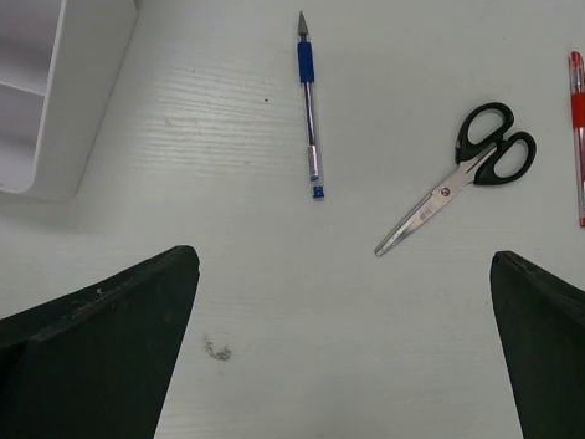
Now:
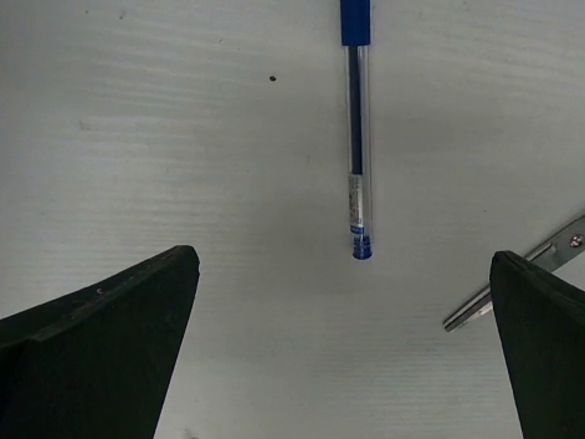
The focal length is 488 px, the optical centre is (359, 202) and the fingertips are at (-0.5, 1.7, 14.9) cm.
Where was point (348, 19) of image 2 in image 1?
[302, 70]
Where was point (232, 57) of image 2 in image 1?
[246, 91]
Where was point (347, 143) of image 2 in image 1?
[305, 132]
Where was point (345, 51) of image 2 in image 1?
[302, 87]
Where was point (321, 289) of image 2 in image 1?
[294, 220]
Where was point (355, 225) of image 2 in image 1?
[313, 175]
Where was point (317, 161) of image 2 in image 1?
[290, 142]
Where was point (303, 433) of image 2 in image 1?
[287, 340]
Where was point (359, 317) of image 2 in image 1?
[320, 242]
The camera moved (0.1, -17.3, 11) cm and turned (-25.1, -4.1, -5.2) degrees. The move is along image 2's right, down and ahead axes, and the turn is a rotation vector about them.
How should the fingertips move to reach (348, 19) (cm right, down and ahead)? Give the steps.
Same point in image 1: (302, 70)
Lens distortion: small
Without the rotation = (302, 70) rotated by (25.1, 4.1, 5.2) degrees = (354, -214)
Disparity in y = -214 − 19 = -233 px
Pixels from centre = -214 − 202 = -416 px
Depth = (focal length × move down − pixels from centre × move ahead) ÷ disparity = (488 × (-17.3) − (-416) × 11) ÷ (-233) = (-8442.4 − (-4576)) ÷ (-233) = -3866.4 ÷ (-233) = 16.6 cm
Right of the camera = (x − centre x) × depth ÷ focal length = (348 − 359) × 16.6 ÷ 488 = -0.4 cm
Down from the camera = (y − centre y) × depth ÷ focal length = (19 − 202) × 16.6 ÷ 488 = -6.2 cm
From the fingertips = (right, down, depth) − fingertips = (-0.4, -6.2, 16.6) − (-0.5, 1.7, 14.9) = (0.1, -7.9, 1.7) cm
Between the fingers? no
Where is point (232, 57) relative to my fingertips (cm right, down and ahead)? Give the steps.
Same point in image 1: (246, 91)
Lens distortion: small
Without the rotation = (246, 91) rotated by (25.1, 4.1, 5.2) degrees = (284, -185)
Disparity in y = -185 − 57 = -242 px
Pixels from centre = -185 − 202 = -387 px
Depth = (focal length × move down − pixels from centre × move ahead) ÷ disparity = (488 × (-17.3) − (-387) × 11) ÷ (-242) = (-8442.4 − (-4257)) ÷ (-242) = -4185.4 ÷ (-242) = 17.3 cm
Right of the camera = (x − centre x) × depth ÷ focal length = (232 − 359) × 17.3 ÷ 488 = -4.5 cm
Down from the camera = (y − centre y) × depth ÷ focal length = (57 − 202) × 17.3 ÷ 488 = -5.1 cm
From the fingertips = (right, down, depth) − fingertips = (-4.5, -5.1, 17.3) − (-0.5, 1.7, 14.9) = (-4.0, -6.8, 2.4) cm
Between the fingers? no
